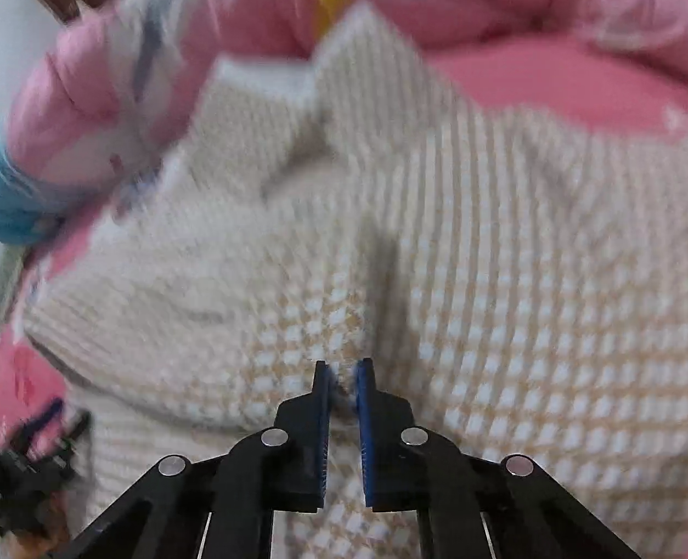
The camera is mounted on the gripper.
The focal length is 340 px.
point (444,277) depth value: 6.3 in
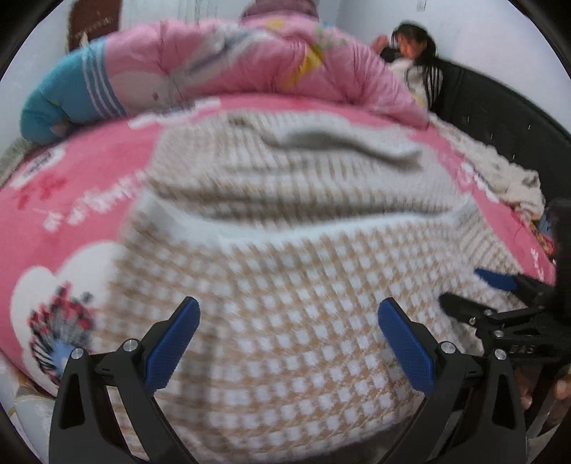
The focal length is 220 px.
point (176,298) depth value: 4.8 in
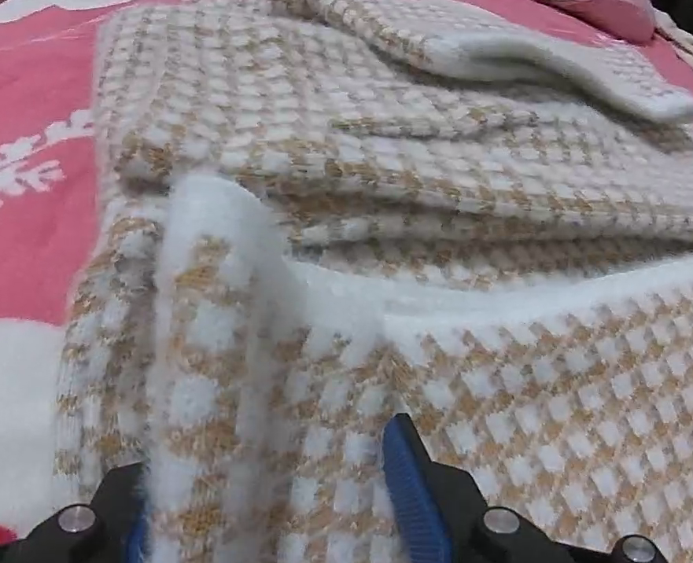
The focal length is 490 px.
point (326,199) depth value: 6.1 in
